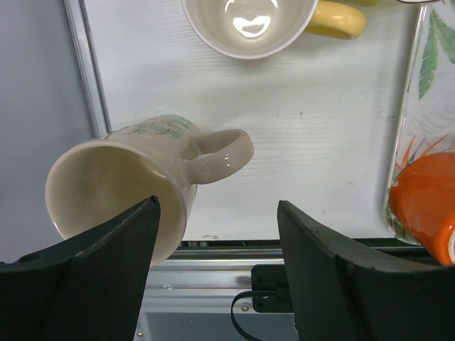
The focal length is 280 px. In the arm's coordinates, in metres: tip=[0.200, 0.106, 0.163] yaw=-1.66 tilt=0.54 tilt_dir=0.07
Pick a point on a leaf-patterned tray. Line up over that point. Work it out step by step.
Leaf-patterned tray: pixel (425, 133)
Where the gripper would land: (224, 180)
Gap right in the picture ≈ 0.183 m
Gap up in the picture ≈ 0.013 m
Picture right, in the arm's axes = (cos(yaw), sin(yaw)) = (cos(-1.66), sin(-1.66)) = (-0.089, -0.996)
Picture up, in the arm's axes = (-sin(yaw), cos(yaw)) = (0.996, -0.089)
Move = gap right · picture right + gap up · picture up = 0.183 · (-0.089, -0.996) + 0.013 · (0.996, -0.089) = (-0.003, -0.183) m
Goal = tip + move = (0.200, 0.106) + (-0.003, -0.183) = (0.197, -0.077) m
Length of the move = √((-0.003)² + (-0.183)²) = 0.183 m
Lined up before moving (within 0.02 m)? 0.183 ≥ 0.02, so no
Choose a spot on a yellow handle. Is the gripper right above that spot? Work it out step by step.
Yellow handle: pixel (334, 19)
Where the gripper would land: (224, 180)
Gap right in the picture ≈ 0.064 m
Gap up in the picture ≈ 0.098 m
Picture right, in the arm's axes = (cos(yaw), sin(yaw)) = (cos(-1.66), sin(-1.66)) = (-0.089, -0.996)
Picture up, in the arm's axes = (-sin(yaw), cos(yaw)) = (0.996, -0.089)
Move = gap right · picture right + gap up · picture up = 0.064 · (-0.089, -0.996) + 0.098 · (0.996, -0.089) = (0.092, -0.072) m
Goal = tip + move = (0.200, 0.106) + (0.092, -0.072) = (0.292, 0.034) m
Length of the move = √(0.092² + (-0.072)²) = 0.117 m
Lined up (within 0.02 m)? 0.117 ≥ 0.02, so no
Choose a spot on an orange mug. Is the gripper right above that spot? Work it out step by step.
Orange mug: pixel (422, 192)
Where the gripper would land: (224, 180)
Gap right in the picture ≈ 0.172 m
Gap up in the picture ≈ -0.034 m
Picture right, in the arm's axes = (cos(yaw), sin(yaw)) = (cos(-1.66), sin(-1.66)) = (-0.089, -0.996)
Picture up, in the arm's axes = (-sin(yaw), cos(yaw)) = (0.996, -0.089)
Move = gap right · picture right + gap up · picture up = 0.172 · (-0.089, -0.996) + (-0.034) · (0.996, -0.089) = (-0.049, -0.168) m
Goal = tip + move = (0.200, 0.106) + (-0.049, -0.168) = (0.151, -0.062) m
Length of the move = √((-0.049)² + (-0.168)²) = 0.175 m
Lined up (within 0.02 m)? 0.175 ≥ 0.02, so no
